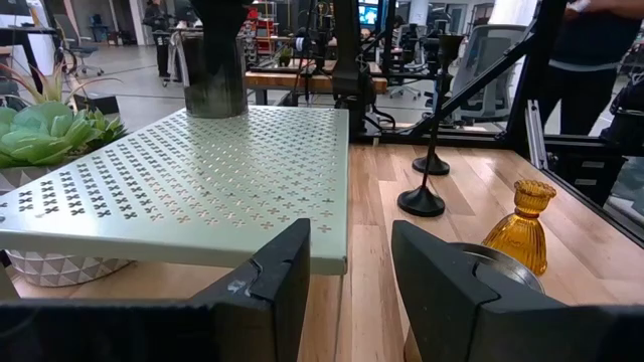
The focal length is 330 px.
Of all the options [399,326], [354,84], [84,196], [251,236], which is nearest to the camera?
[251,236]

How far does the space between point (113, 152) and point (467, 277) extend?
0.303 m

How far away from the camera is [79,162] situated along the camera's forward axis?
0.838ft

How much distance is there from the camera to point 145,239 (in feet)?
0.552

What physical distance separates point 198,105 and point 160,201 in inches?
8.30

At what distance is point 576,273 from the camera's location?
365mm

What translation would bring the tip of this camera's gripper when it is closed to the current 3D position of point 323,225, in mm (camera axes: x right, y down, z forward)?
(-10, 5, 76)

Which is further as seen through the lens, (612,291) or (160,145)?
(612,291)

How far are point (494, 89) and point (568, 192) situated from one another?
2.313 m

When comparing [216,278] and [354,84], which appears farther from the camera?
[354,84]

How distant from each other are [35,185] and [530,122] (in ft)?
2.643

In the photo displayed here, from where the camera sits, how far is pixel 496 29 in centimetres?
241.0

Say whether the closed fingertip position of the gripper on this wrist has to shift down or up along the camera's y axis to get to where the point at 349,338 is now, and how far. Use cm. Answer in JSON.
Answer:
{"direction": "down", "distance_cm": 11.6}

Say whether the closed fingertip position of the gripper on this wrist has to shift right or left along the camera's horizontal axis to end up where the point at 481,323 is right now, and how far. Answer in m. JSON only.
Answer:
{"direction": "right", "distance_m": 0.018}

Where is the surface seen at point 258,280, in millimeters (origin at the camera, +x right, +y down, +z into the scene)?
(-13, 20, 66)

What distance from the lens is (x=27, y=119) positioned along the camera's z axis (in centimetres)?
29.0

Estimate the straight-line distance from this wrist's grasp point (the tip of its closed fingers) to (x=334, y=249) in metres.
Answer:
0.060

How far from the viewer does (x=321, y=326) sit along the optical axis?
29.3 centimetres

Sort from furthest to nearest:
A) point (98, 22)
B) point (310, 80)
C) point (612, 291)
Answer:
1. point (98, 22)
2. point (310, 80)
3. point (612, 291)

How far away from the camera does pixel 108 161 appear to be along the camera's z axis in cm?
26.1

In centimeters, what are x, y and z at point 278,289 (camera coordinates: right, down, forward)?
(-0.9, 2.0, 6.3)

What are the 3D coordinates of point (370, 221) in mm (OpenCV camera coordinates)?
(65, 52, 453)

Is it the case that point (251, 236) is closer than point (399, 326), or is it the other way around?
point (251, 236)

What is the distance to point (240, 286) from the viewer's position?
64mm

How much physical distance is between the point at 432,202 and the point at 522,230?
139mm

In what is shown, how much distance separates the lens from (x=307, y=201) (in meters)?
0.210

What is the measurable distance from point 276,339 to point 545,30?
2.598ft
